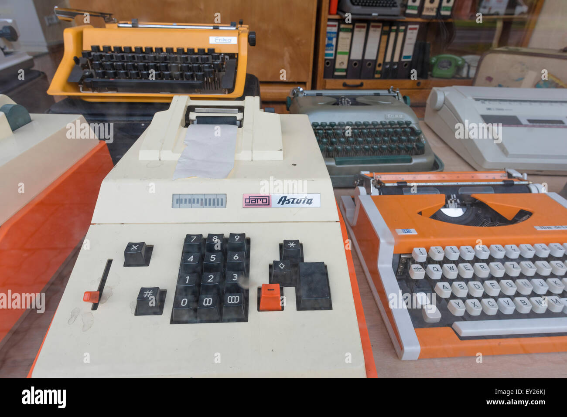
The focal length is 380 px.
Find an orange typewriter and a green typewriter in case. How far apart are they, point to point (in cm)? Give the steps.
Orange typewriter: at (151, 60), depth ≈ 64.3 cm
Green typewriter in case: at (364, 131), depth ≈ 63.6 cm
Difference across the image ≈ 37.8 cm
Depth difference = 64.3 − 63.6 = 0.7 cm
Distance = √(difference across the image² + depth difference²) = √(37.8² + 0.7²) = 37.8 cm
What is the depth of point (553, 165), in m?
0.612
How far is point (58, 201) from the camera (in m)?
0.406
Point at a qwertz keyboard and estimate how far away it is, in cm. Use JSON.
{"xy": [154, 70], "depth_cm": 63.2}
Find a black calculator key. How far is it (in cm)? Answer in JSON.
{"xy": [313, 287], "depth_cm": 31.9}
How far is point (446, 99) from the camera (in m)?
0.696
